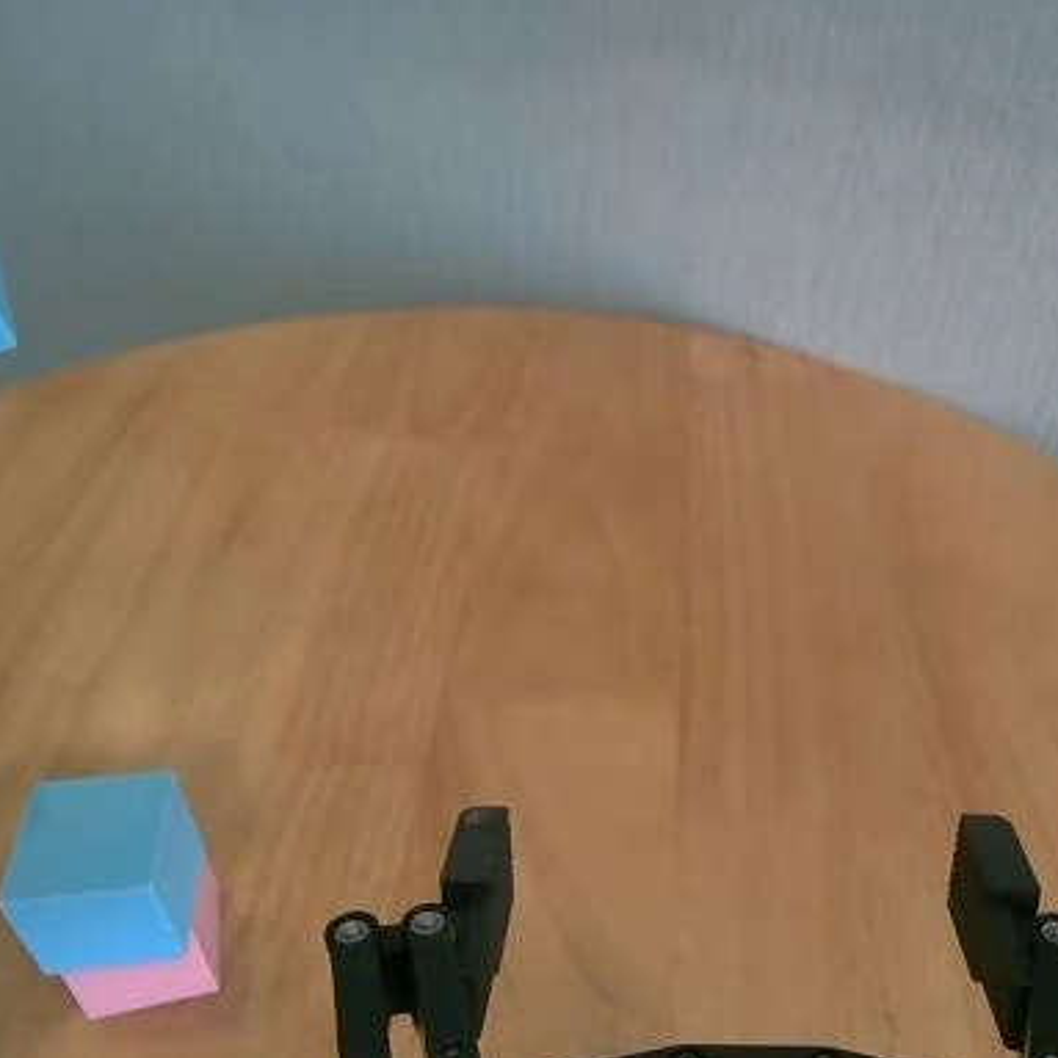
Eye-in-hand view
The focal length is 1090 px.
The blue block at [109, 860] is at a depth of 23 centimeters.
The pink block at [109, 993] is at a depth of 25 centimeters.
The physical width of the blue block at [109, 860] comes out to 4 centimeters.
